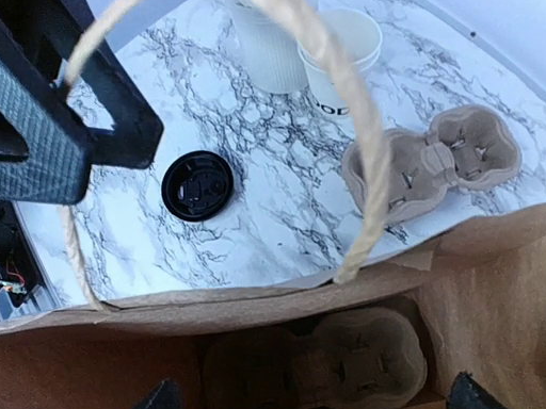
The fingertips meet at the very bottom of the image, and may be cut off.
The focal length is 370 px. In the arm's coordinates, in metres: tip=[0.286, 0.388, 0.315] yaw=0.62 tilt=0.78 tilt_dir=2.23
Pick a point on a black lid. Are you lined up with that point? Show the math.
Black lid: pixel (197, 186)
Where the gripper would land if lowered vertically: (325, 354)
Gap right in the image ≈ -0.151 m
Gap up in the image ≈ 0.194 m
Image right, in the arm's axes = (cos(yaw), sin(yaw)) = (cos(0.62), sin(0.62)) = (0.814, 0.581)
Image up, in the arm's axes = (-sin(yaw), cos(yaw)) = (-0.581, 0.814)
Move = gap right × image right + gap up × image up = -0.151 × (0.814, 0.581) + 0.194 × (-0.581, 0.814) = (-0.236, 0.070) m
Target = tip + move = (0.286, 0.388) + (-0.236, 0.070) = (0.050, 0.458) m
Distance to move = √((-0.236)² + 0.070²) = 0.246 m
Lined up (within 0.02 m)? 0.246 ≥ 0.02, so no
